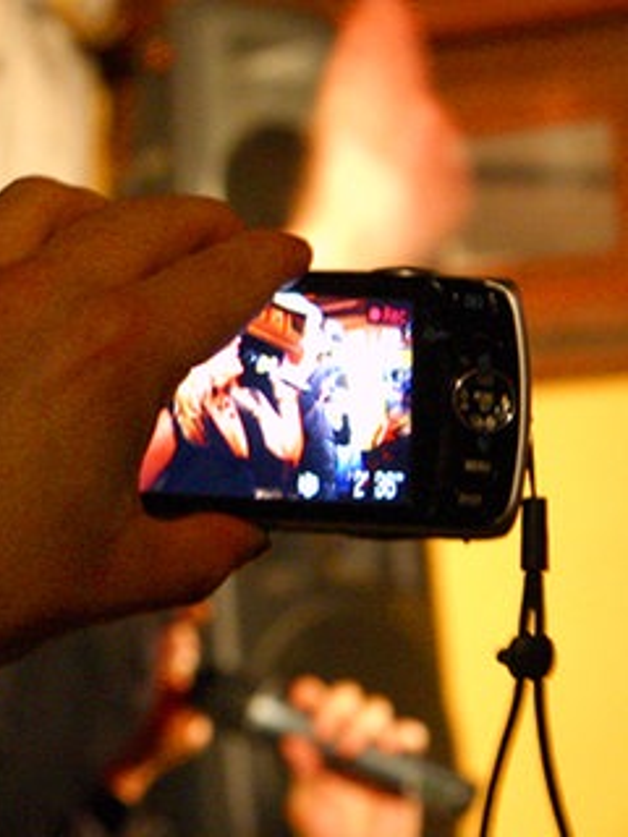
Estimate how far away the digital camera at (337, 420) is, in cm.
80.0
